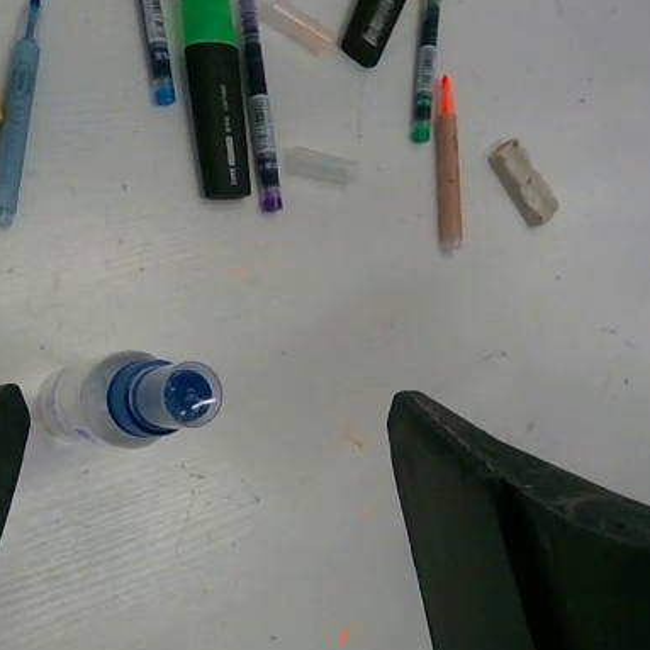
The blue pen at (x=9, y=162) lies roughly 174 mm from the fingertips.
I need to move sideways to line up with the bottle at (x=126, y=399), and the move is 23 mm left.
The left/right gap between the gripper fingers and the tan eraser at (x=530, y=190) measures 191 mm right.
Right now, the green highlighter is 221 mm from the gripper tips.
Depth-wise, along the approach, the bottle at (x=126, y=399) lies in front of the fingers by 19 mm.
